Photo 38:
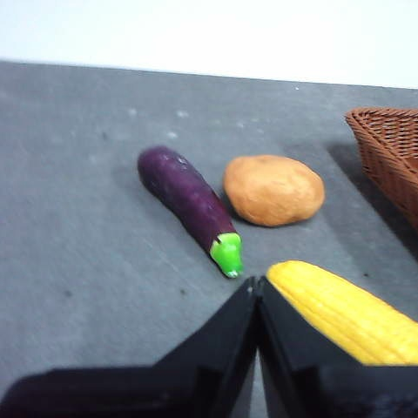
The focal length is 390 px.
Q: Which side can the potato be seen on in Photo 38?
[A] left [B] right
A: B
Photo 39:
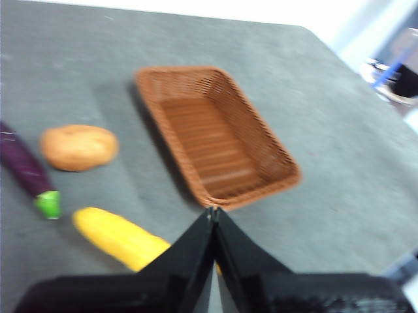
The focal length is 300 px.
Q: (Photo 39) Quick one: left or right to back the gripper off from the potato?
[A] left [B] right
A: B
